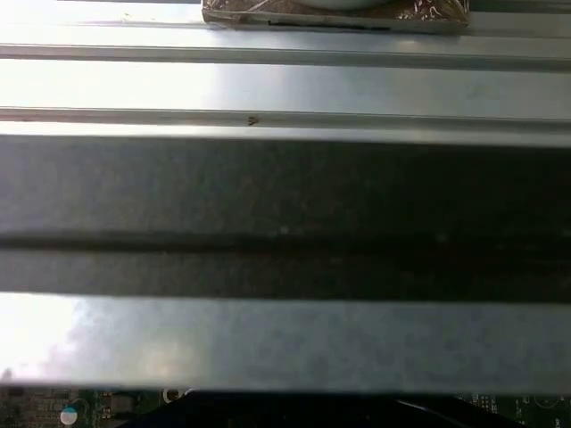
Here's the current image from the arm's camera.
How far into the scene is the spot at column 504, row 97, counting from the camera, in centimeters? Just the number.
21.1
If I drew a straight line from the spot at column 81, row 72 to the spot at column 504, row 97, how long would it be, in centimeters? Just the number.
25.5
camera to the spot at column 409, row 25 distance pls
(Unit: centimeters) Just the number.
21.0
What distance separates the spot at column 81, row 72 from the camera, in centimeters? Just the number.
21.1
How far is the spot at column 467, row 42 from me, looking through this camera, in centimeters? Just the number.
21.5
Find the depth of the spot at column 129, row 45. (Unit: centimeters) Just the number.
21.2
